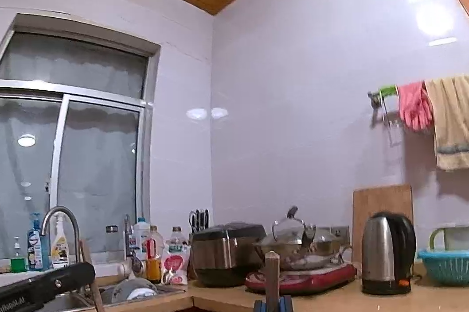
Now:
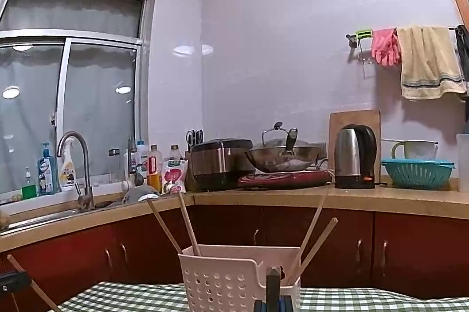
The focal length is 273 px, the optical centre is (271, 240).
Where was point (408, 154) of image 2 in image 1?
[449, 242]
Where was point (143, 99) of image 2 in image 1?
[145, 170]
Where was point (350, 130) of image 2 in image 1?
[382, 220]
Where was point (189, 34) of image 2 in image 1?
[196, 99]
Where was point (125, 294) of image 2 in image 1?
out of view
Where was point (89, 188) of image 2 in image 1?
hidden
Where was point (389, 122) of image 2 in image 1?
[422, 199]
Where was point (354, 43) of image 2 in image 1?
[377, 103]
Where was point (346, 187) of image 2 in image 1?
[377, 294]
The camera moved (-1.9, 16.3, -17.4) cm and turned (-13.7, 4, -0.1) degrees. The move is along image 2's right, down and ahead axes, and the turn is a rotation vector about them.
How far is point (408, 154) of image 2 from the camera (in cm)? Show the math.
Same point in image 1: (449, 242)
Lens distortion: too large to triangulate
Depth by eye ≈ 91.3 cm
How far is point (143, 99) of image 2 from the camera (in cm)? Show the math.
Same point in image 1: (145, 170)
Lens distortion: too large to triangulate
Depth by eye ≈ 141.5 cm
